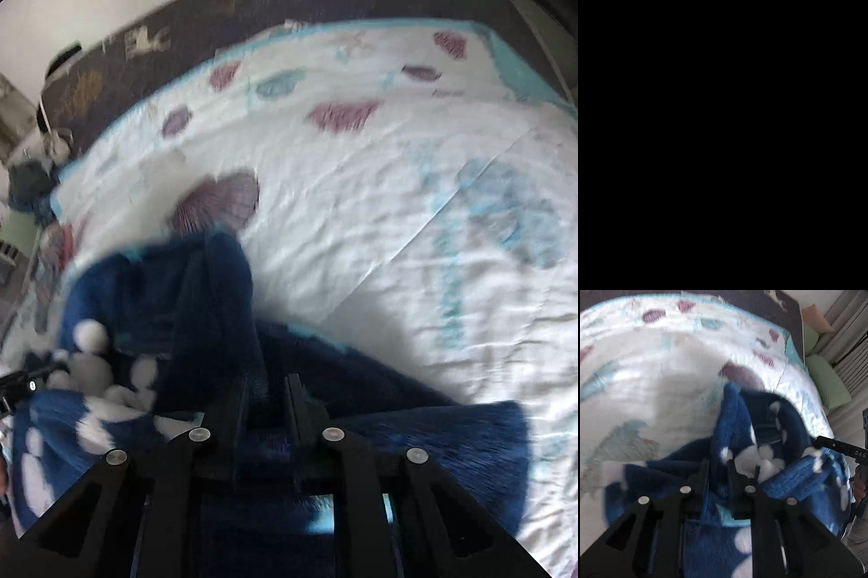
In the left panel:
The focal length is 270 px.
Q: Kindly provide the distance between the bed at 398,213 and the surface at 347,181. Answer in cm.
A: 5.3 cm
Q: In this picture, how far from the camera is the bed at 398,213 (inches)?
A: 7.0 in
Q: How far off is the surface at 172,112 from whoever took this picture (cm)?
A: 53.6 cm
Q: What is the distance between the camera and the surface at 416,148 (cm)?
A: 20.4 cm
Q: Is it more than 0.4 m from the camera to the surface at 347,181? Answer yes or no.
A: No
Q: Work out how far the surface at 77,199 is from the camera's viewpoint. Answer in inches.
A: 24.2 in
